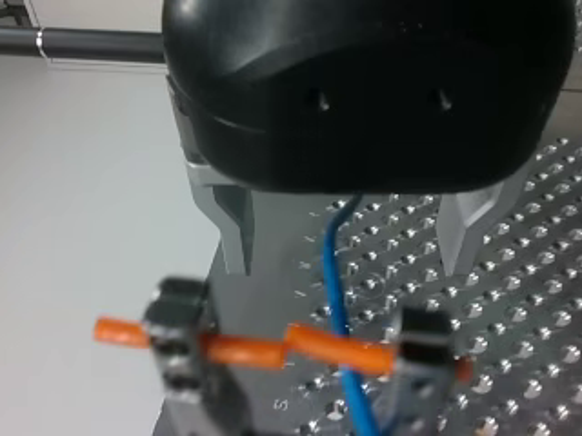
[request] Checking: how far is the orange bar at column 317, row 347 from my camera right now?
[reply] 6.1 centimetres
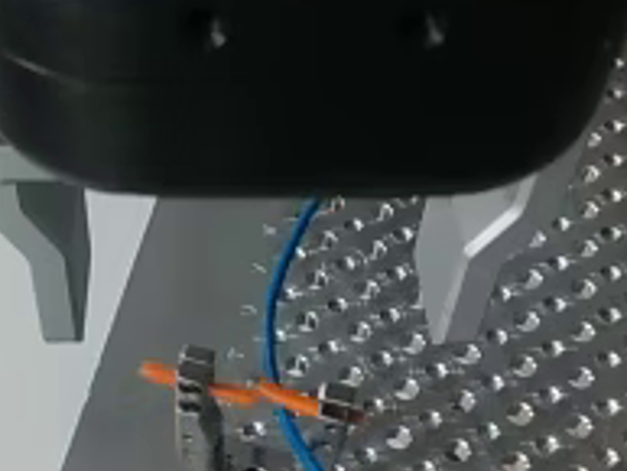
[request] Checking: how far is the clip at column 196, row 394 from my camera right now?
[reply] 17.6 centimetres
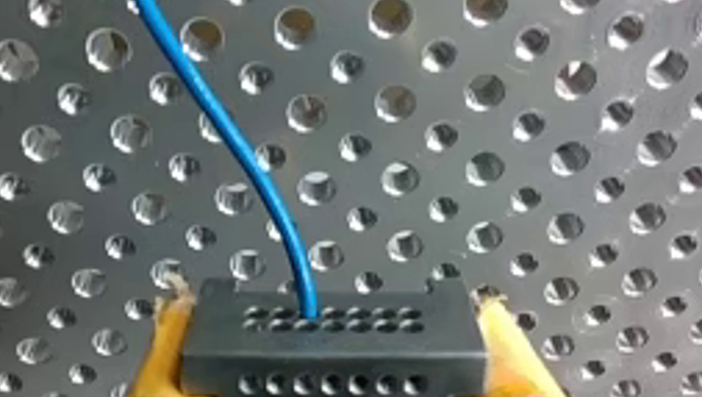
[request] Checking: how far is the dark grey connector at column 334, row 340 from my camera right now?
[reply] 11.3 centimetres
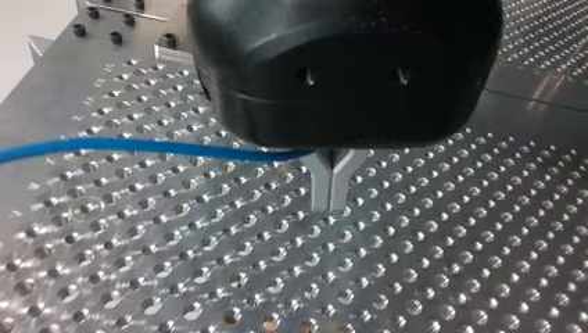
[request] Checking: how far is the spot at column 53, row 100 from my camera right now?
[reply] 28.8 centimetres
